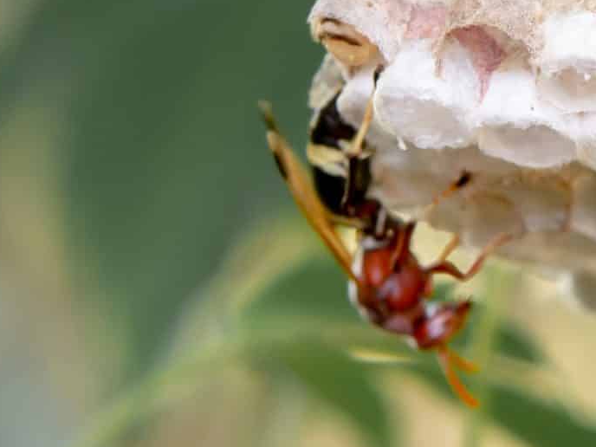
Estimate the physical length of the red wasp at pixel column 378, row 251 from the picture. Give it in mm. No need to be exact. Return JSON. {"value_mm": 21}
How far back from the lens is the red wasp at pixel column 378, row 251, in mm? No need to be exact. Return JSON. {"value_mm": 128}
